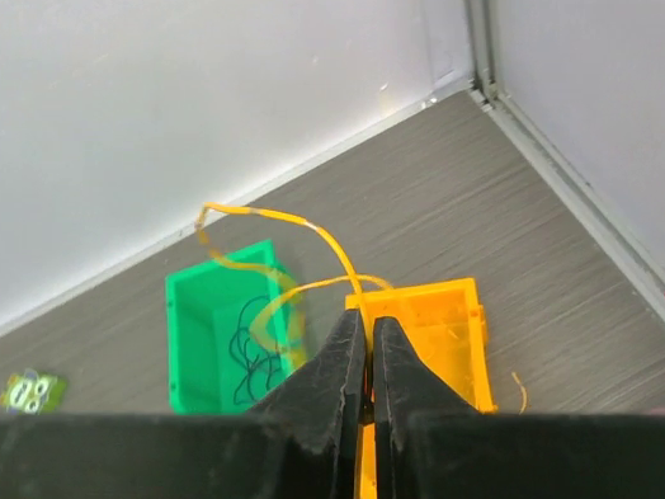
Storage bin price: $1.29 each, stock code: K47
Query: How far is the spot at (117,212) from me, looking through this camera? Say it as you would aloud.
Result: Sixty-nine centimetres
Query: What is the distance between the camera and the spot at (391,92)? Say it as you would aloud.
Result: Seventy centimetres
Query: The green bin at (179,339) or the spot at (328,127), which one's closer?
Result: The green bin at (179,339)
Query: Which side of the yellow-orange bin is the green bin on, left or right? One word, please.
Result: Left
Query: Find which of the spot at (108,193) and the spot at (100,89) lies farther from the camera.
Result: The spot at (108,193)
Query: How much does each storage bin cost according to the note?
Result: Each storage bin costs $1.29.
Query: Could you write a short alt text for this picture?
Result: A robot gripper holds a yellow cord above two open plastic bins.
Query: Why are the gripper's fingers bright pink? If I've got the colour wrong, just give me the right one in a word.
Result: Black
